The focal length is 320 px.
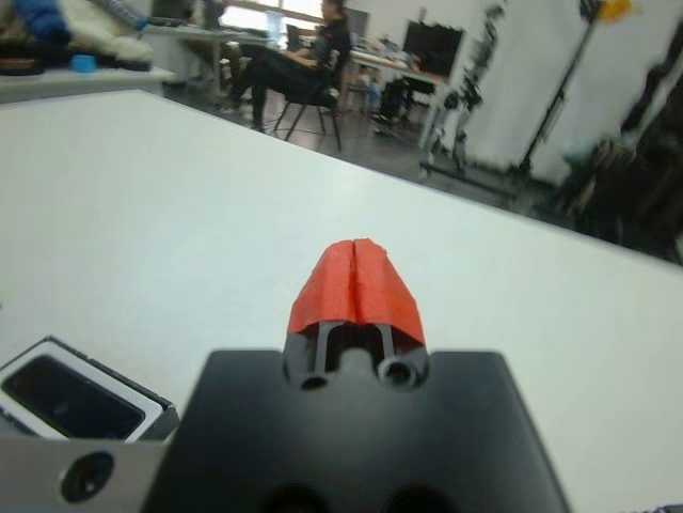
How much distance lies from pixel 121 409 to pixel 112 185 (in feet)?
1.13

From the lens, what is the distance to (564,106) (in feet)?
8.47

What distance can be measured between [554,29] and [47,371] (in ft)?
11.23

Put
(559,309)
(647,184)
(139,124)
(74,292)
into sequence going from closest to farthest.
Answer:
(74,292) → (559,309) → (139,124) → (647,184)

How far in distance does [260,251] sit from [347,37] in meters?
2.86

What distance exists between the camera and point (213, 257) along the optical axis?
325mm

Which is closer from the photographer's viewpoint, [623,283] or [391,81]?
[623,283]

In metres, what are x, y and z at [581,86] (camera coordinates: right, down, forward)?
(1.817, -1.507, 2.485)

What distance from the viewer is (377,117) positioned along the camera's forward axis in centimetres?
398.2

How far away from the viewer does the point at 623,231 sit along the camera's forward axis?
6.774 ft

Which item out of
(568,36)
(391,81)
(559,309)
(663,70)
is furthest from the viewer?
(391,81)

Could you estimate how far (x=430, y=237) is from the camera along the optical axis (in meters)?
0.44

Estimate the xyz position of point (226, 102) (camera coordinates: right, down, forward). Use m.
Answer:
(-1.188, -1.657, 3.022)

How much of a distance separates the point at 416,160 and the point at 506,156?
0.82m

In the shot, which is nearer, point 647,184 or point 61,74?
point 61,74

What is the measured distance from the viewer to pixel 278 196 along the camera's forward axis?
1.503 feet

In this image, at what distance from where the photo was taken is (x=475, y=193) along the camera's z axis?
261.3 cm

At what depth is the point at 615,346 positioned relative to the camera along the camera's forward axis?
12.58 inches

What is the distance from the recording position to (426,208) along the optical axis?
1.681 feet

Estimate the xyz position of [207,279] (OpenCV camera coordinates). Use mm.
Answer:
(-135, 3, 298)

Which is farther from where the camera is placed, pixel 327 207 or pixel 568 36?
pixel 568 36

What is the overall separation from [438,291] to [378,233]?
0.403 ft

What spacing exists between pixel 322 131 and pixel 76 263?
3264mm
